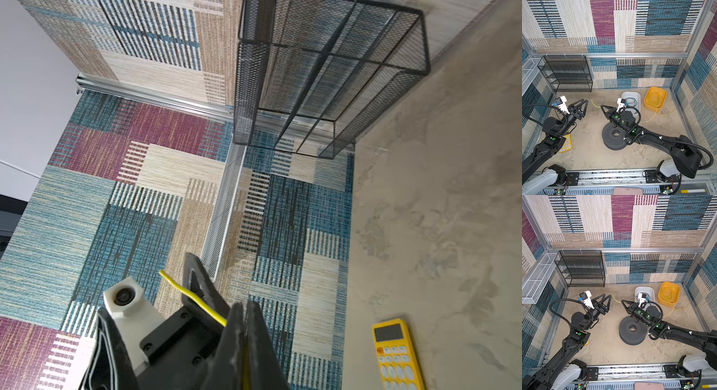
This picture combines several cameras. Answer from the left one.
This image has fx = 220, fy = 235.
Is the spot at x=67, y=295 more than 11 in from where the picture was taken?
Yes.

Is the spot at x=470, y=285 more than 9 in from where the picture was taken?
Yes.

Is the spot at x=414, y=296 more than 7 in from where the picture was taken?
Yes.

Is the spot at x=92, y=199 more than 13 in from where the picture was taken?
Yes.

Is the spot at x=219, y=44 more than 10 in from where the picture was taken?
Yes.

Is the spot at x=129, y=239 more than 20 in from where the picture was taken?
Yes.

